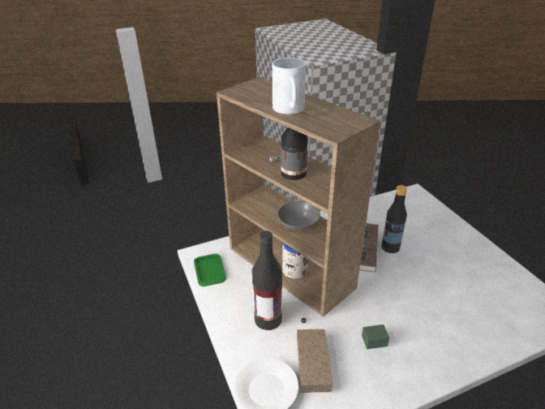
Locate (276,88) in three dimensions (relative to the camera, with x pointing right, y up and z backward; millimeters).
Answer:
(8, 265, -1027)

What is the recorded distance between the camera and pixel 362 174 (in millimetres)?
1060

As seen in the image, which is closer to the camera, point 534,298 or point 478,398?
point 534,298

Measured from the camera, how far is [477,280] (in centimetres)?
135.1

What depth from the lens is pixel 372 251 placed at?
4.673ft

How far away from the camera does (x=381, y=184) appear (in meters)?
2.612

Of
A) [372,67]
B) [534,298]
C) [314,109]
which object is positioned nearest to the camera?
[314,109]

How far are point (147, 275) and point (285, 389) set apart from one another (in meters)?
1.650

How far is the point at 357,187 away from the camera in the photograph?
1069mm

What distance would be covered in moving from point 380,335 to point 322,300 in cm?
17.1

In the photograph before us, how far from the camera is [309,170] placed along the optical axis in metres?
1.177

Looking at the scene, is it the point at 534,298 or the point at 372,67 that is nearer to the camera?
the point at 534,298

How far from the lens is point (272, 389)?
41.91 inches

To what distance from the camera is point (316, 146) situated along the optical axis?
226.8 cm

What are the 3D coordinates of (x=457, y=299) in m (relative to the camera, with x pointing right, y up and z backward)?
(0.526, -0.270, -1.290)

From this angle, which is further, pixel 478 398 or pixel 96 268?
pixel 96 268

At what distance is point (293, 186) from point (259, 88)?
0.275 meters

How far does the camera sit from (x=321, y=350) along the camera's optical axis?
111.7cm

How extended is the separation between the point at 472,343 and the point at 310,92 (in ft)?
4.313

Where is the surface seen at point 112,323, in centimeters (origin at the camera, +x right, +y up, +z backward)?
(-80.8, -59.9, -226.8)

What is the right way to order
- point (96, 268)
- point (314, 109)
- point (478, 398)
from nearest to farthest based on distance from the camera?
1. point (314, 109)
2. point (478, 398)
3. point (96, 268)

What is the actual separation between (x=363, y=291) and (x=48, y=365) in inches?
62.28

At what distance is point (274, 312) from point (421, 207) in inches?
30.10
